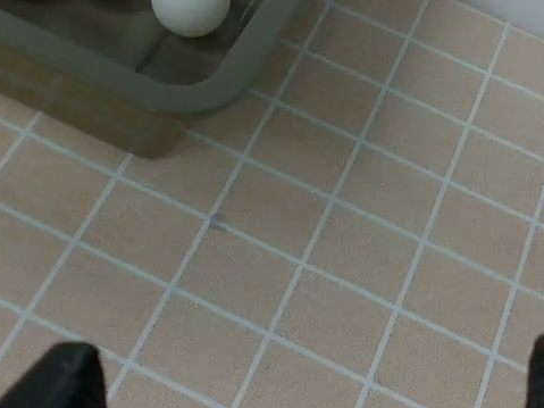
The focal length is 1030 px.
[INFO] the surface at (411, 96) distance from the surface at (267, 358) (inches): 6.8
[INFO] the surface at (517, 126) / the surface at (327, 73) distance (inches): 4.1
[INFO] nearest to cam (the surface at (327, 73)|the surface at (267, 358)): surface at (267, 358)
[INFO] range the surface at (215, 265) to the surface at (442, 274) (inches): 4.3
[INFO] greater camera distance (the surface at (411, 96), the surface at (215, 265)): surface at (411, 96)
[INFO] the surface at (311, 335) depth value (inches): 18.1
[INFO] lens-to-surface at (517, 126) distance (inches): 21.5
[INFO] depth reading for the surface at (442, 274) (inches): 19.2
